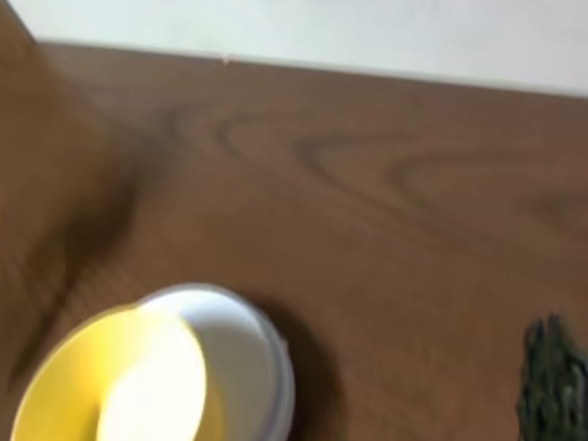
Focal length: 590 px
Is the camera more than 22 inches away from the point at (365,352)?
Answer: No
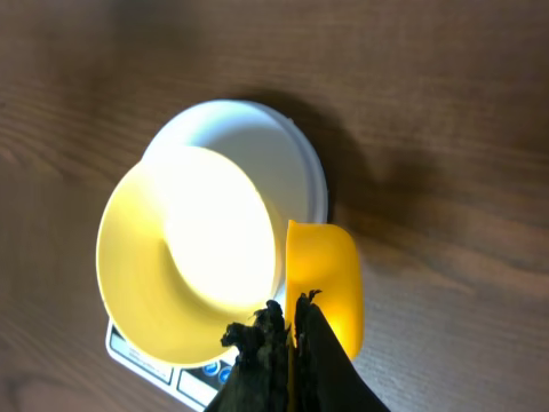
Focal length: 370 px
Is the camera more than 8 inches away from the point at (22,87)?
Answer: Yes
